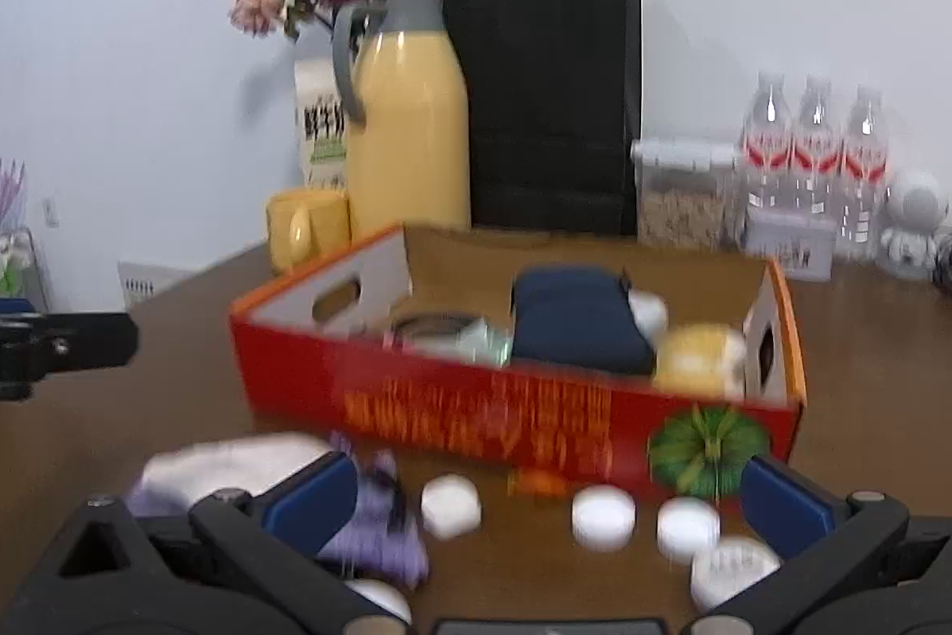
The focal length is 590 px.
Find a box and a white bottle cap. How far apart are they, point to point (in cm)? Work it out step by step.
Box: at (317, 363), depth ≈ 31.2 cm
White bottle cap: at (604, 514), depth ≈ 26.7 cm
Difference in the image plane ≈ 16.9 cm
Depth difference = 31.2 - 26.7 = 4.5 cm
Total distance = sqrt(difference in the image plane^2 + depth difference^2) = sqrt(16.9^2 + 4.5^2) = 17.5 cm
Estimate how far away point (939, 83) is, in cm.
59.4
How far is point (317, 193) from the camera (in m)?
0.634
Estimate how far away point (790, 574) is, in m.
0.067
